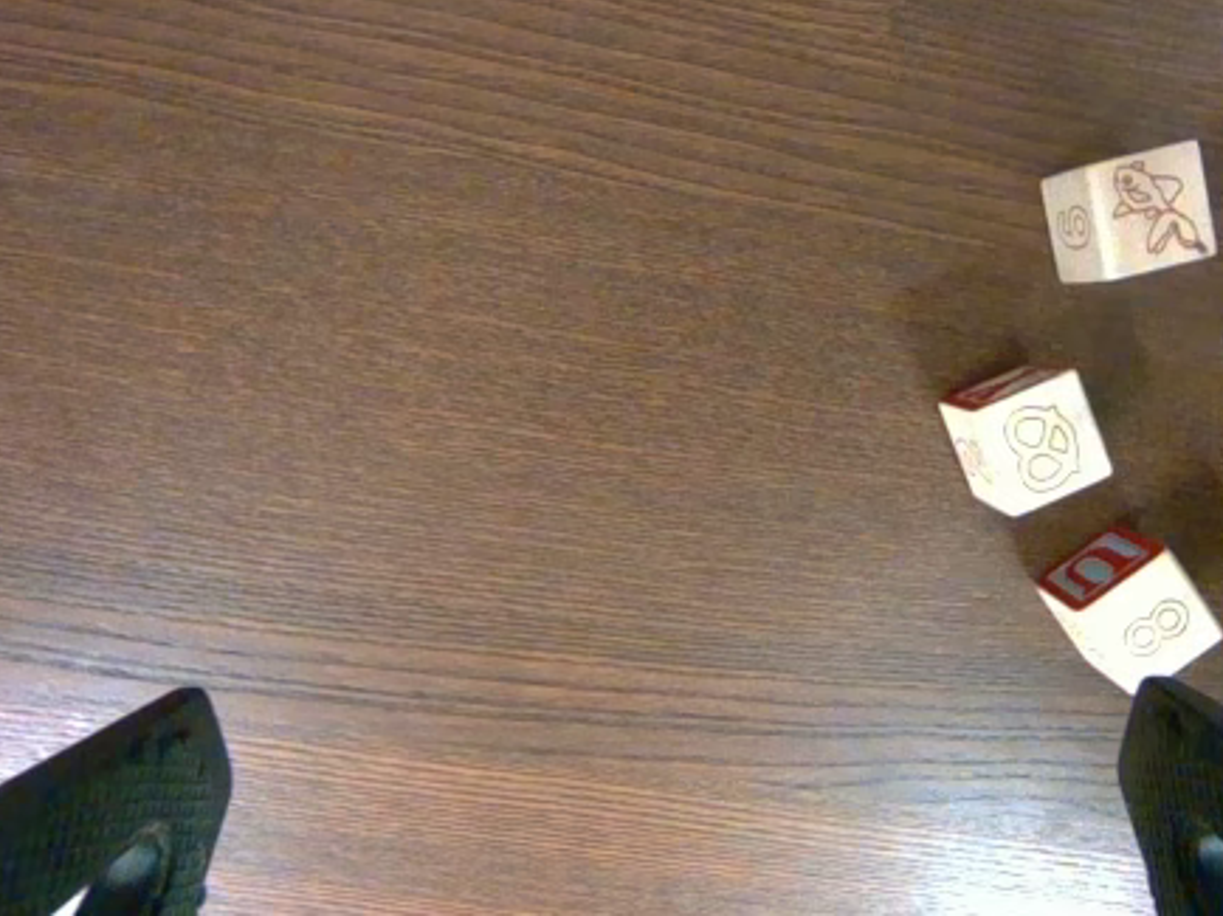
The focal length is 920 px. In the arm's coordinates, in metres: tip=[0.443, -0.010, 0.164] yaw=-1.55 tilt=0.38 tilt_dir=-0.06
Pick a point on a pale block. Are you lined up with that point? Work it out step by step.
Pale block: pixel (1021, 424)
Going straight down, the gripper lands at: (659, 483)
Gap right in the image: about 0.092 m
Gap up in the image: about 0.020 m
Image right, in the arm's axes = (cos(yaw), sin(yaw)) = (cos(-1.55), sin(-1.55)) = (0.021, -1.000)
Image up, in the arm's axes = (-sin(yaw), cos(yaw)) = (1.000, 0.021)
Move = gap right * image right + gap up * image up = 0.092 * (0.021, -1.000) + 0.020 * (1.000, 0.021) = (0.022, -0.092) m
New position = tip + move = (0.443, -0.010) + (0.022, -0.092) = (0.465, -0.102) m
Distance to move = sqrt(0.022^2 + (-0.092)^2) = 0.095 m
Lined up (within 0.02 m)? 0.095 >= 0.02, so no
